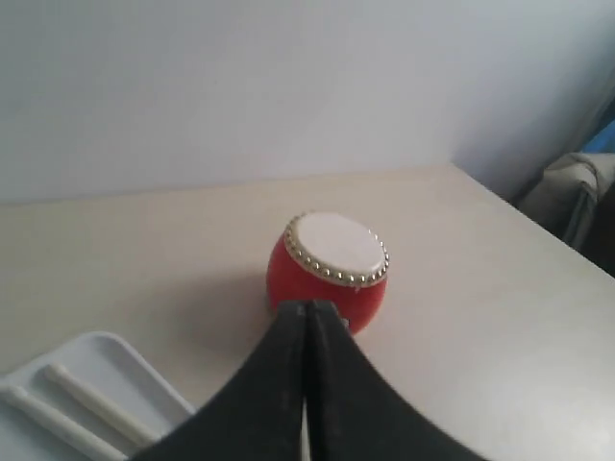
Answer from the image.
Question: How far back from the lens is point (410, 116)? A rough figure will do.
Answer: About 89 cm.

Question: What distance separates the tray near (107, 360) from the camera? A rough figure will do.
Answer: About 45 cm from the camera.

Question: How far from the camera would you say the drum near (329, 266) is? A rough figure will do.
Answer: 49 cm from the camera.

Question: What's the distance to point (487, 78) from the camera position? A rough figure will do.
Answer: Estimated at 95 cm.

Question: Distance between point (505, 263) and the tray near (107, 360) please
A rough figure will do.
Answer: Approximately 63 cm.

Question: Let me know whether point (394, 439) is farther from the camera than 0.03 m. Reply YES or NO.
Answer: YES.

